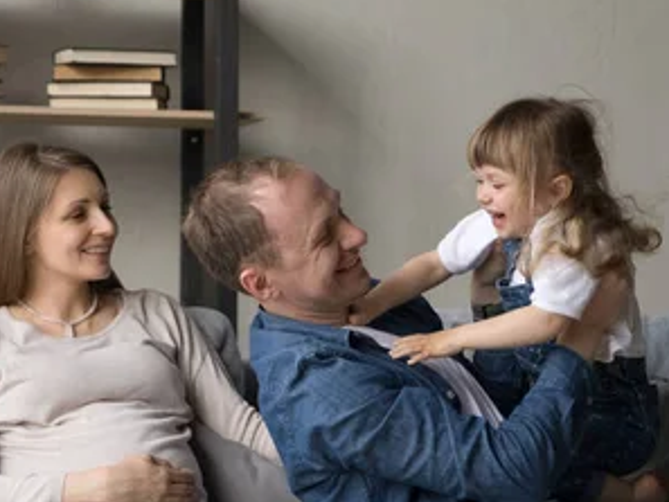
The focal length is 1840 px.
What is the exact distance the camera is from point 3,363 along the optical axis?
8.88ft

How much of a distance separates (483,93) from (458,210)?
1.00ft

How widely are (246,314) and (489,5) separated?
998mm

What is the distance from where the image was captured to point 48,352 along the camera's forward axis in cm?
272

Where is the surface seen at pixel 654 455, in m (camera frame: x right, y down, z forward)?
(0.51, 0.33, 2.92)

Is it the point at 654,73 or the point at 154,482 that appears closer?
the point at 154,482

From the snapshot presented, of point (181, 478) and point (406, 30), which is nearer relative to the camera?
point (181, 478)

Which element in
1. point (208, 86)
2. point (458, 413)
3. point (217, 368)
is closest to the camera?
point (458, 413)

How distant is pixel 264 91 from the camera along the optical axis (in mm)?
4602

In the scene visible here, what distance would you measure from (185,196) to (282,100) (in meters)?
0.35

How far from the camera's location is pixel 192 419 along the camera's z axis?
288 centimetres

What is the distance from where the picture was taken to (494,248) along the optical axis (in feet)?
9.07

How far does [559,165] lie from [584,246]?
18cm

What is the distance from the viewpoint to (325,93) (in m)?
4.63

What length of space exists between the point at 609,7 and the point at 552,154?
2.24 m

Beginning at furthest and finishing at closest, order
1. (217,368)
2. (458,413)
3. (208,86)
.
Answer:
1. (208,86)
2. (217,368)
3. (458,413)

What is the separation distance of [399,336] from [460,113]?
2149 millimetres

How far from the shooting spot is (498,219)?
263 centimetres

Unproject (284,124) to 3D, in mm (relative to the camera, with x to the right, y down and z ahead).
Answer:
(-124, -315, 4610)

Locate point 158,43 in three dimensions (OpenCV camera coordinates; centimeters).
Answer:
(-43, -51, 452)

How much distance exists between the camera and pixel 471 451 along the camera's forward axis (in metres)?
2.23

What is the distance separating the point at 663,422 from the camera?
296 centimetres

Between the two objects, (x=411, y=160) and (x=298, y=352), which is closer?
(x=298, y=352)
